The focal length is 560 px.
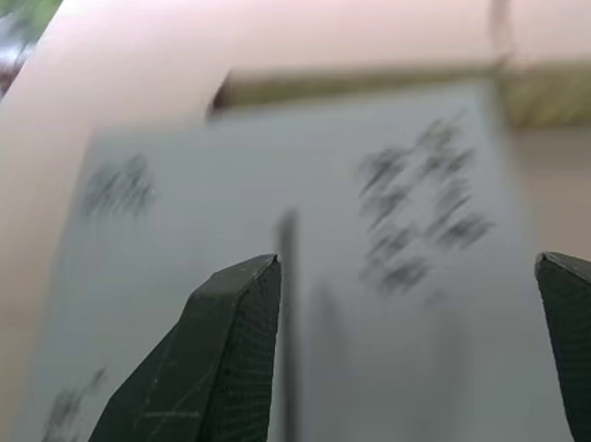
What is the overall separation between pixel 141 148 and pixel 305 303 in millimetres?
86

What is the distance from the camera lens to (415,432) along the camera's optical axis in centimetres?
11.0

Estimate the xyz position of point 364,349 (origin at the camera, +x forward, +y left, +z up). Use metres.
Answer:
(0.127, -0.016, -0.029)

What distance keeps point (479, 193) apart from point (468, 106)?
37mm

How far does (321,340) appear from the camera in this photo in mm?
131

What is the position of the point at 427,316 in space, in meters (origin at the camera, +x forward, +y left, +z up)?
(0.129, -0.031, -0.023)

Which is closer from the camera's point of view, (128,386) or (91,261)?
(128,386)

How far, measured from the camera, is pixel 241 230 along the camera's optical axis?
0.159 m

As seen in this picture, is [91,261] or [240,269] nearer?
[240,269]

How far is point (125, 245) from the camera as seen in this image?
164mm

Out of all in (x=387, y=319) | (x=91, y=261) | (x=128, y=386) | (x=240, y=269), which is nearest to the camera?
(x=128, y=386)

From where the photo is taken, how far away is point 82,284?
158 mm

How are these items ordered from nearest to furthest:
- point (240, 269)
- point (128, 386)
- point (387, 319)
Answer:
point (128, 386) < point (240, 269) < point (387, 319)

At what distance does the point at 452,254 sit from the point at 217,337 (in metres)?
0.084

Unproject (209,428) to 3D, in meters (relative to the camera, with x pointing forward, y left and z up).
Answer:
(0.063, 0.010, -0.023)

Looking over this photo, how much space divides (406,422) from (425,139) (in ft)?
0.292

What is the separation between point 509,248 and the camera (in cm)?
13.7

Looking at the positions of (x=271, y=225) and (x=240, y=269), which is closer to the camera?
(x=240, y=269)

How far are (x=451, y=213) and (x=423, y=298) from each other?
29 millimetres

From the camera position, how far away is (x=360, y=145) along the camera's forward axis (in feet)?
0.563

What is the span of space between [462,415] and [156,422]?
0.069 meters

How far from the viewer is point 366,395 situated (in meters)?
0.118

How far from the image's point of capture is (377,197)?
0.157 m
